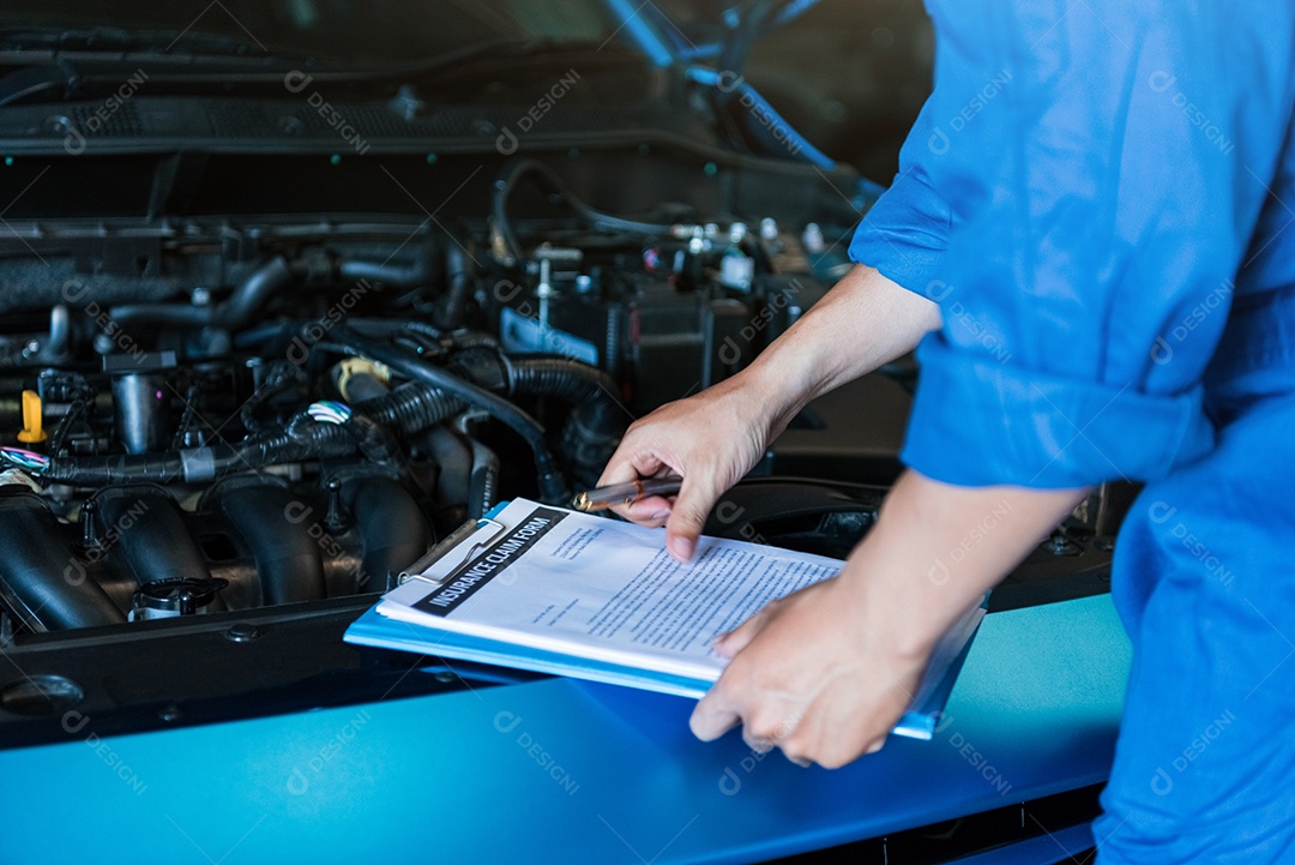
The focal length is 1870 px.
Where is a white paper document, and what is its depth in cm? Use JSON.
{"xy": [614, 598], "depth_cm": 96.2}
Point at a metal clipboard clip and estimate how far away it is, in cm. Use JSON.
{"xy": [451, 548], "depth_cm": 101.1}
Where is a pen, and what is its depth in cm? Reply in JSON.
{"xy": [626, 492], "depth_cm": 105.2}
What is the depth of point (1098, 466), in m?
0.75
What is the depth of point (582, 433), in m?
1.37
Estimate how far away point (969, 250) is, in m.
0.77
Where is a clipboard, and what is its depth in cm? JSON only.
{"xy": [536, 655], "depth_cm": 91.5}
